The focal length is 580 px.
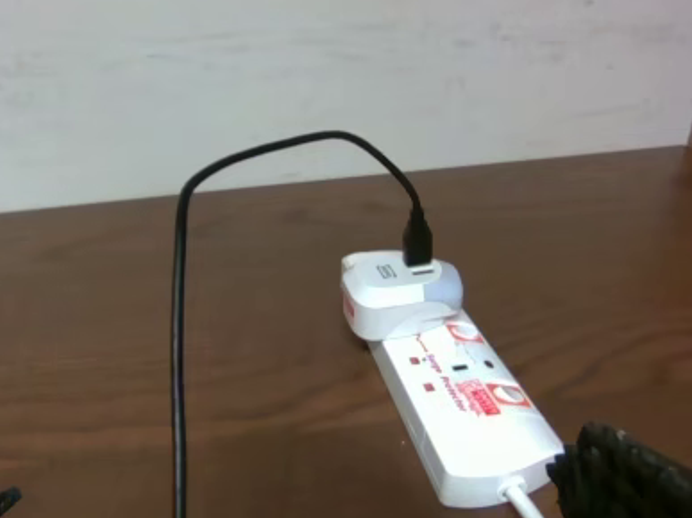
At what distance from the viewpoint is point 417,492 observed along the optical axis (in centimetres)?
28.6

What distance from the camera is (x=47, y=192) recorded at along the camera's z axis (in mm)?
566

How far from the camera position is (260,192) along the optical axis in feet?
1.97

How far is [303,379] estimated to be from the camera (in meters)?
0.35

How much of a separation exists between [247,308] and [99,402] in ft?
0.41

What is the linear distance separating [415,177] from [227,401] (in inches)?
14.87

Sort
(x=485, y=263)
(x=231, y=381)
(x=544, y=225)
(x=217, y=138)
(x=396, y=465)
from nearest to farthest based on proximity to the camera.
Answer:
1. (x=396, y=465)
2. (x=231, y=381)
3. (x=485, y=263)
4. (x=544, y=225)
5. (x=217, y=138)

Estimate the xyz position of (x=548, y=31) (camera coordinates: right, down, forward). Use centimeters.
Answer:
(20.0, -23.0, 62.3)

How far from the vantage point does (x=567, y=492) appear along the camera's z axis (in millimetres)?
93

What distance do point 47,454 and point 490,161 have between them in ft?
1.80

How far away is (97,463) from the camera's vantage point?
0.29 m

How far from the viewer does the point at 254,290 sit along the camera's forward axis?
43.7 centimetres

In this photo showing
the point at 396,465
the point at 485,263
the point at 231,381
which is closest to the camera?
the point at 396,465

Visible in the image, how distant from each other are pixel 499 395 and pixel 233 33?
409 millimetres

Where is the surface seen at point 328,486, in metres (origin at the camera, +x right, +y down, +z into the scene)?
(-0.009, 0.113, 0.286)

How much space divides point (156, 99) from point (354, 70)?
19.9 cm

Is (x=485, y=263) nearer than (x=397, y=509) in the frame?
No

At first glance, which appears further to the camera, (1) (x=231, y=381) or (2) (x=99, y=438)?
(1) (x=231, y=381)

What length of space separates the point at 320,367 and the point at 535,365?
0.13 m

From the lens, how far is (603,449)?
0.09 m

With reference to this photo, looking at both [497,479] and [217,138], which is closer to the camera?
[497,479]

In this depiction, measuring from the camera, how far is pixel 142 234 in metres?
0.52

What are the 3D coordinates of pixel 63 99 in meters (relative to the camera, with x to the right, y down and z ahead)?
(-0.271, -0.155, 0.528)
